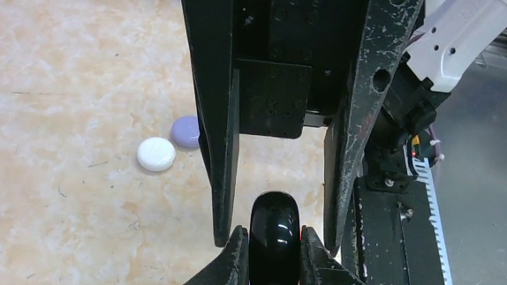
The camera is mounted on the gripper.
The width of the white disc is 4.8 centimeters.
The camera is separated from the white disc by 45.4 centimeters.
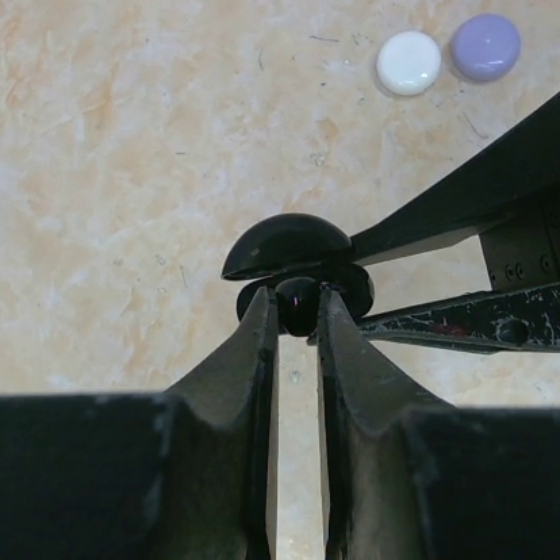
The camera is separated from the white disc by 40.1 centimeters.
